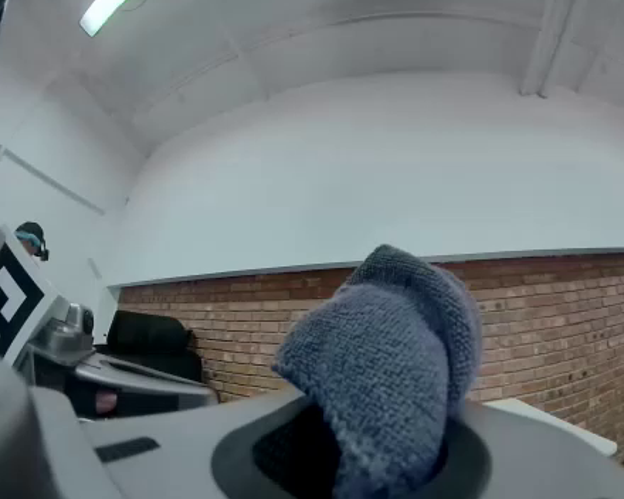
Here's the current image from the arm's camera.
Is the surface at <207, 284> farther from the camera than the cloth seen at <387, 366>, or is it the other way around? The surface at <207, 284>
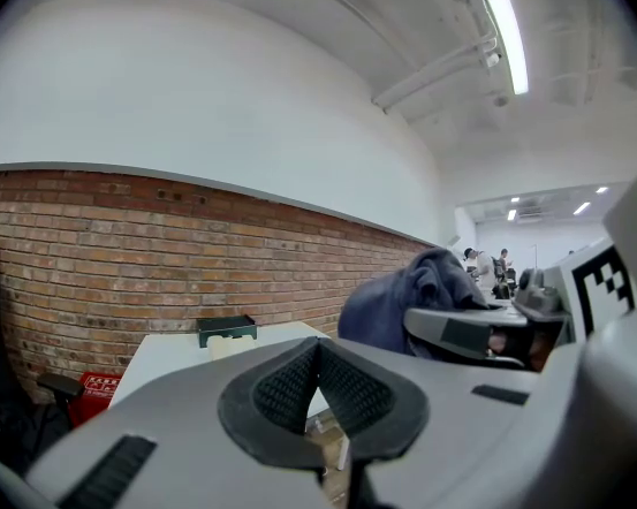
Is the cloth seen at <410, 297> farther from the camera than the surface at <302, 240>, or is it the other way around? The surface at <302, 240>
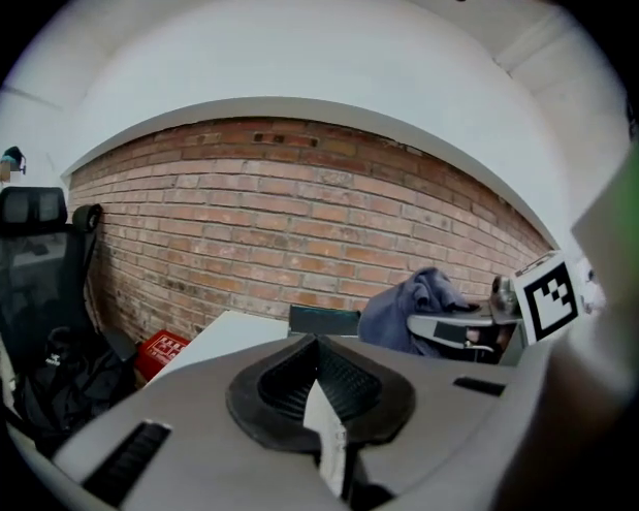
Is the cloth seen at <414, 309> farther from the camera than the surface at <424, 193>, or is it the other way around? The surface at <424, 193>
